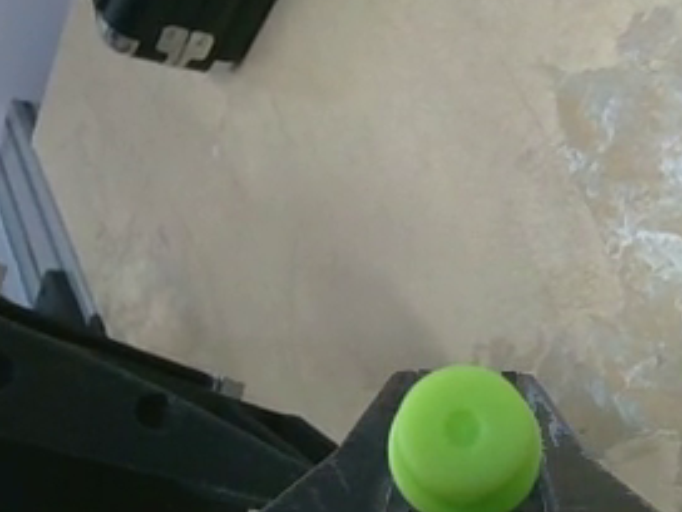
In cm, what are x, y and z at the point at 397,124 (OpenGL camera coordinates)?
(2.0, 4.6, -34.9)

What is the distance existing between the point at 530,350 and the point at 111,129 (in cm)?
38.6

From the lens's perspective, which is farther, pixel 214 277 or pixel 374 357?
pixel 214 277

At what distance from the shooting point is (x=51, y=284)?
62.9 centimetres

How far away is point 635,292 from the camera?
0.808ft

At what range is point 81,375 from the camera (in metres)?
0.209

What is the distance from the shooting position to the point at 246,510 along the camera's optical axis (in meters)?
0.223

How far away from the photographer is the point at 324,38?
398 millimetres

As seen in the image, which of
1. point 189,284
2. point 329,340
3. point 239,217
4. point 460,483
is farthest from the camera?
point 189,284

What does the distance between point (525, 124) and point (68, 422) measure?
155mm

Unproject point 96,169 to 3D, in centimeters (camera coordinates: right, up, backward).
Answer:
(-14.5, 5.2, -62.0)

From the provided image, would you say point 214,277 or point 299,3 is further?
point 214,277

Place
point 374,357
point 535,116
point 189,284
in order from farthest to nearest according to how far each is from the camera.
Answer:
1. point 189,284
2. point 374,357
3. point 535,116

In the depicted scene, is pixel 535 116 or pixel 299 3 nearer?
pixel 535 116

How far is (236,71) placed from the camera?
0.465 meters

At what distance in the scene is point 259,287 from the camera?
423mm

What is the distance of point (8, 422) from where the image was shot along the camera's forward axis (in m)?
0.203

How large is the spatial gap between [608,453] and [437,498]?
0.180 metres

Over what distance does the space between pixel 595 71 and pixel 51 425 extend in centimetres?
16.5

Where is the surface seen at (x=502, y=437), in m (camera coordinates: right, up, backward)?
(0.014, -0.015, -0.081)

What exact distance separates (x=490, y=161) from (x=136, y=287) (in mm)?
288

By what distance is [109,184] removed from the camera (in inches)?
23.41

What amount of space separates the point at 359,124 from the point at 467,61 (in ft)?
0.207
